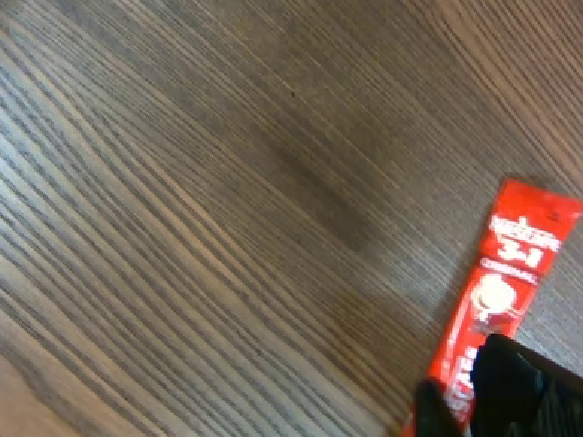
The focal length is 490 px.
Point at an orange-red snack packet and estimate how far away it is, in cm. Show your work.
Position in the image: (536, 217)
Edges: (441, 385), (546, 190)
Apparent size = √((546 - 441)² + (385 - 190)²) = 221 px
Physical size ≈ 10.4 cm
Depth = focal length · physical size / apparent size = 490 · 10.4 / 221 = 23.1 cm
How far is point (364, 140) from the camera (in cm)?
21.0
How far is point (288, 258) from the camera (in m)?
0.222
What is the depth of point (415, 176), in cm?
21.6
